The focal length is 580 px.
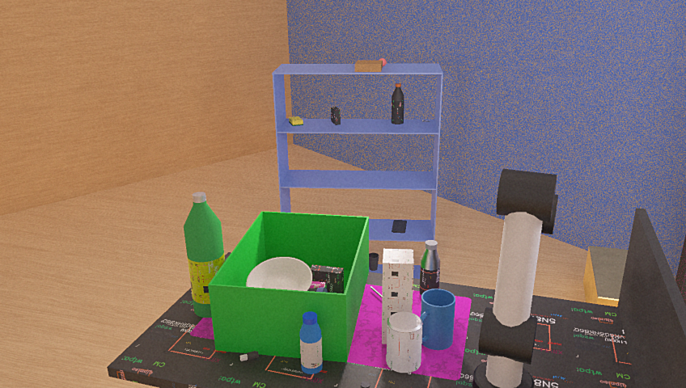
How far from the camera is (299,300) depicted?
1.227m

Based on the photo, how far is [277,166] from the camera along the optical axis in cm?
294.4

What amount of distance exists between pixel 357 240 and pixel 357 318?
254 mm

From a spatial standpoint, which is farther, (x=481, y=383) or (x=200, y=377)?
(x=200, y=377)

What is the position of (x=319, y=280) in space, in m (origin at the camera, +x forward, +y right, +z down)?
(1.499, -0.061, 0.222)

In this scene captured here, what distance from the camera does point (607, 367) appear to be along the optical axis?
123.9 centimetres

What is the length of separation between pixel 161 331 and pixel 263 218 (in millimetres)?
407

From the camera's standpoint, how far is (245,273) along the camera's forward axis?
1486mm

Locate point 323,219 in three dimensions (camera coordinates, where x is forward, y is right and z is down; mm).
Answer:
(1590, -52, 70)

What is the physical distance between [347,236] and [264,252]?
24.5 cm

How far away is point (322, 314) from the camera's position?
1.232 meters

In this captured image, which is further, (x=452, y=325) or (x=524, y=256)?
(x=452, y=325)

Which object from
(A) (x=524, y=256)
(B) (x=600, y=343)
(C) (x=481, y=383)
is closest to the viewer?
(A) (x=524, y=256)

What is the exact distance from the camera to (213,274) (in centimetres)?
139.6

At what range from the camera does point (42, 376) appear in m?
2.528

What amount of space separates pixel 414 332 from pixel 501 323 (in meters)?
0.183

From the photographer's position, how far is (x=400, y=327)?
47.08 inches
